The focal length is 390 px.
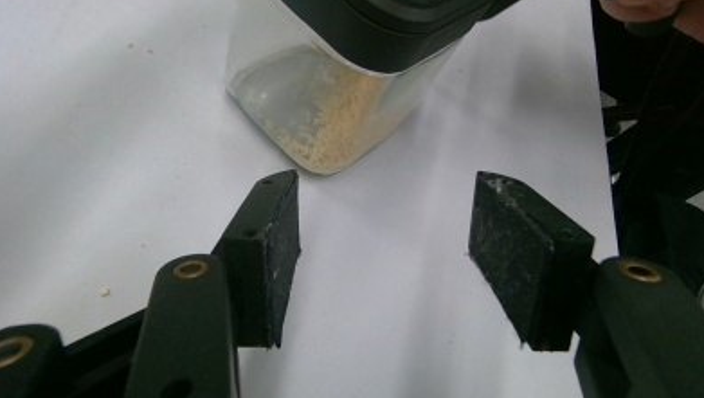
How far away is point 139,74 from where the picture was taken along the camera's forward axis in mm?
170

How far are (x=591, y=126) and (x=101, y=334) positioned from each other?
30.5cm

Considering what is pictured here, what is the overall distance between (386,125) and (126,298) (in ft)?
0.397

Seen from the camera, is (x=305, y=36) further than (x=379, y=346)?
No

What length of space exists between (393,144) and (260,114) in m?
0.071

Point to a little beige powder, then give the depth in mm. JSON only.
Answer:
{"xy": [335, 123], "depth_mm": 143}

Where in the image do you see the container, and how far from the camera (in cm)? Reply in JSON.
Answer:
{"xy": [326, 89], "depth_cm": 13.2}

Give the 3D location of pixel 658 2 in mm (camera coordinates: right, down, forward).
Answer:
(140, -90, 179)

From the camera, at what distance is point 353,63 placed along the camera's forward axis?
0.118 metres

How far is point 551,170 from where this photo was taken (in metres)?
0.237

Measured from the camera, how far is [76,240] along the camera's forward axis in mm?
132

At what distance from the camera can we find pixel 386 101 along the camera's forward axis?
145mm

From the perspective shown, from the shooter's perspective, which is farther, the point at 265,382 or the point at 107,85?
the point at 107,85

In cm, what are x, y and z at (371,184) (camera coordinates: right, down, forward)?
(0.9, -0.7, 18.6)

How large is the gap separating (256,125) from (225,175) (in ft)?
0.097

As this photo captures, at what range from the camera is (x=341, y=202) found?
17.6 centimetres

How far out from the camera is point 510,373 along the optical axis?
16.6 cm

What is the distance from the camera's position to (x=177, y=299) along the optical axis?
6.2 cm

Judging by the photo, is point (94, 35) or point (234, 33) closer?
point (234, 33)
